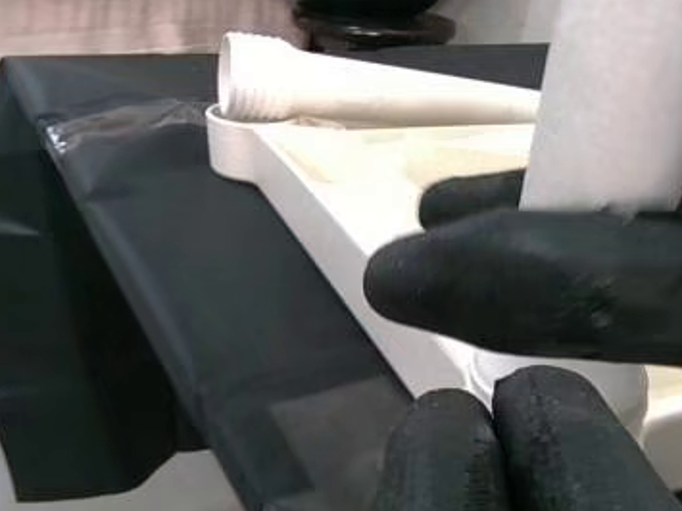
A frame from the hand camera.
Give me the depth of the point at (233, 467). Round it. Don't use digits.

Twenty-seven centimetres

Determine the distance from the point at (673, 202) to the point at (298, 488). Round it. Don't use digits.

Fifteen centimetres

Say which is more distant from the camera: the point at (298, 488) or the point at (250, 300).

The point at (250, 300)

How much distance separates the camera from the point at (673, 202)? Round it. Don't use digits.

Seventeen centimetres

distance from camera to the point at (642, 316)? Round it. Don't use digits.

Fifteen centimetres

distance camera the point at (183, 367)
Round it. Don't use digits.

Thirty-two centimetres

